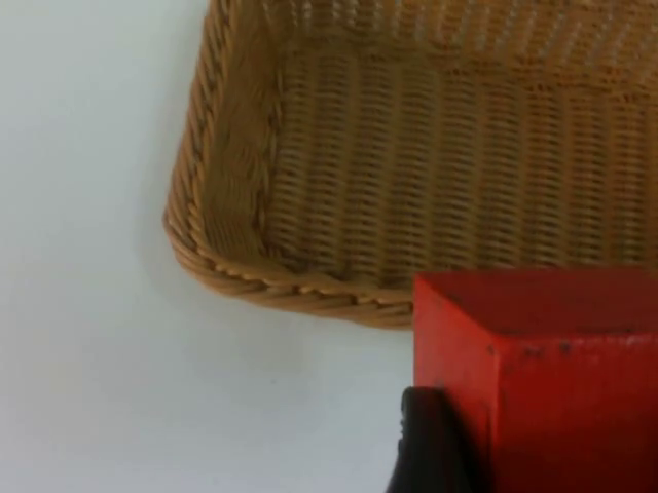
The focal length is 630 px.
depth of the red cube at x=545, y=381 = 8.7 cm
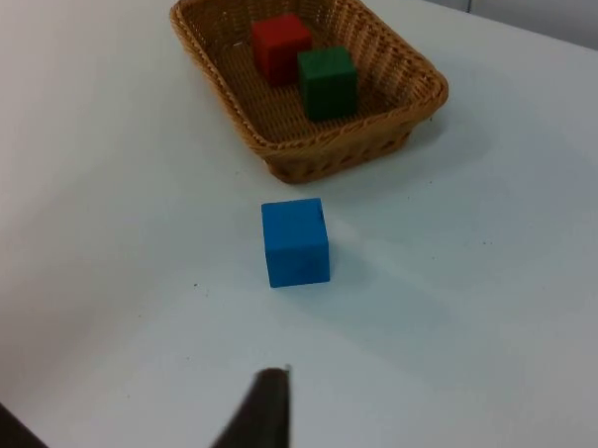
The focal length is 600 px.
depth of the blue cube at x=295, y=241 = 45.2 cm
